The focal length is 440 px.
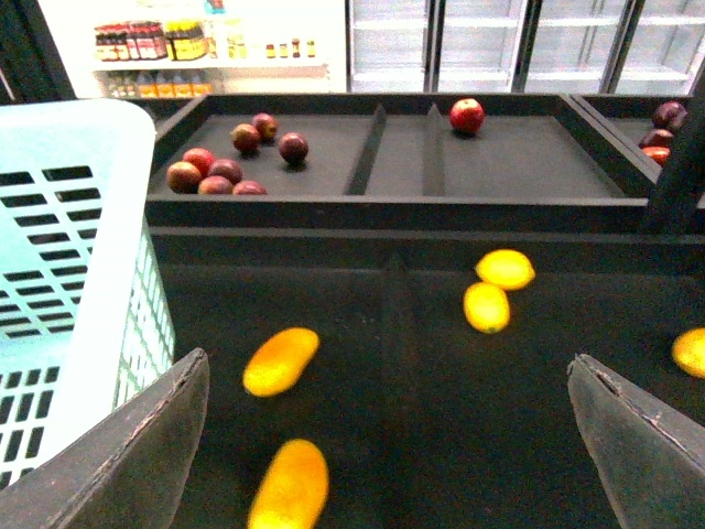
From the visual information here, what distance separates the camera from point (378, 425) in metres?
0.517

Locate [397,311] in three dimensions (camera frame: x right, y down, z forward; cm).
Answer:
(6.8, 6.4, 67.4)

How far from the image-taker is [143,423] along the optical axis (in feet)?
0.243

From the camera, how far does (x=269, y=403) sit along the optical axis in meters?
0.533

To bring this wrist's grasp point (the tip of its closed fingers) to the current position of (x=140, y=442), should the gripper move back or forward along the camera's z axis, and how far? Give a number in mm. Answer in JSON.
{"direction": "back", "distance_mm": 28}

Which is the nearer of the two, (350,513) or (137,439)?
(137,439)

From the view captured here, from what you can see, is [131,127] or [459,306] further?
[459,306]

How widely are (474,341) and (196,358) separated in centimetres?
57.5

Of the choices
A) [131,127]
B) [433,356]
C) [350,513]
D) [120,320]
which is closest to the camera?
[120,320]

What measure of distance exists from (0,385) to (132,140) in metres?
0.262

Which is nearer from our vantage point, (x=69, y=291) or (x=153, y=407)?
(x=153, y=407)

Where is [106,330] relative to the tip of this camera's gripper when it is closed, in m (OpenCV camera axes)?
(-0.104, 0.001, 0.069)

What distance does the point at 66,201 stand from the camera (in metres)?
0.282

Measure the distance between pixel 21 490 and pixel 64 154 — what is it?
250 millimetres

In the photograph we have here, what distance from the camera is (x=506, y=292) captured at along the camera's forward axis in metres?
0.702

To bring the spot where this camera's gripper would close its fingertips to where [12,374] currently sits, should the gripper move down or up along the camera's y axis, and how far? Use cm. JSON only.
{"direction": "down", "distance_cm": 6.6}

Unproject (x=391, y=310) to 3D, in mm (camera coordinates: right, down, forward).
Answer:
(59, 62, 677)

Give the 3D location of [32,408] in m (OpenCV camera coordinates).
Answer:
(-0.257, 0.111, 0.348)

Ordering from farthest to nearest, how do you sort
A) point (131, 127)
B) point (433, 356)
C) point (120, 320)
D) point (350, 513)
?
point (433, 356), point (350, 513), point (131, 127), point (120, 320)

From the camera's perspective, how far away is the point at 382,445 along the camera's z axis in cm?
49.4

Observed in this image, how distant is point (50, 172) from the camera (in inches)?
10.63

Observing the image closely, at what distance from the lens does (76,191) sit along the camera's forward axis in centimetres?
27.9

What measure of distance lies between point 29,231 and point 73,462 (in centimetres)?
29.1

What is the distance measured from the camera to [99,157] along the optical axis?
0.845 ft

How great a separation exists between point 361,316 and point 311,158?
0.482 metres

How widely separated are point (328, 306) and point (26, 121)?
0.489m

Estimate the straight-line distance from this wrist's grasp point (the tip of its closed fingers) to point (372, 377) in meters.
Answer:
0.493
